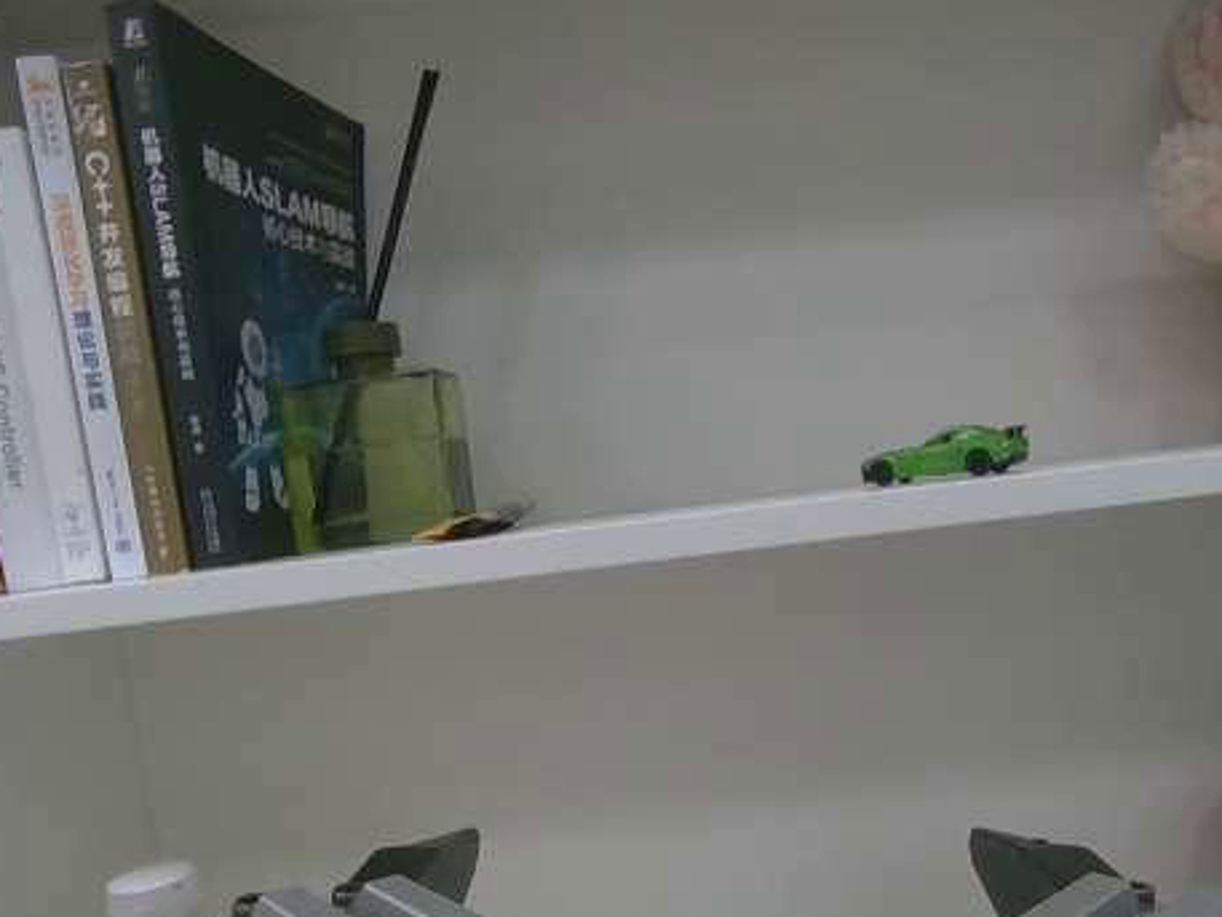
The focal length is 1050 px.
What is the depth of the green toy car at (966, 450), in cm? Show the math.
Actual span ≈ 8.0 cm
Edge pixels: (863, 463), (1027, 444)
Span in pixels = √((1027 - 863)² + (463 - 444)²) = 165 px
Depth = focal length · actual span / span in pixels = 1050 · 8.0 / 165 = 50.9 cm
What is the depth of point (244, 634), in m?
0.688
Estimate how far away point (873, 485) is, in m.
0.533
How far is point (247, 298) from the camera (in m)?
0.529
